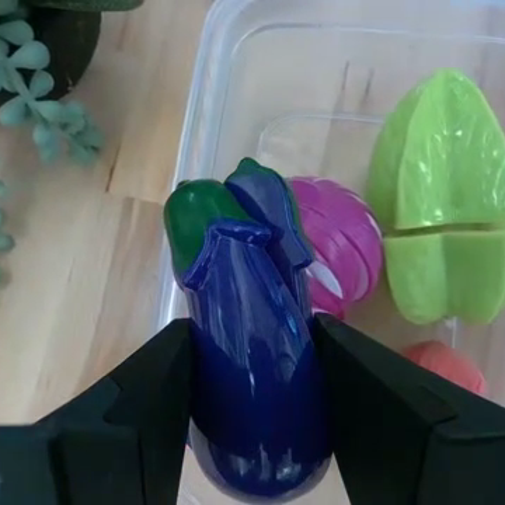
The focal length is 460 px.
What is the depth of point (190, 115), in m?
0.133
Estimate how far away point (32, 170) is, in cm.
19.4
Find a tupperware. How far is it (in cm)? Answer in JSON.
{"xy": [310, 63], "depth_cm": 19.0}
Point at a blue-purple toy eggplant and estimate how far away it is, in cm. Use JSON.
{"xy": [257, 400], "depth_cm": 8.8}
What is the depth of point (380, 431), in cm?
7.1
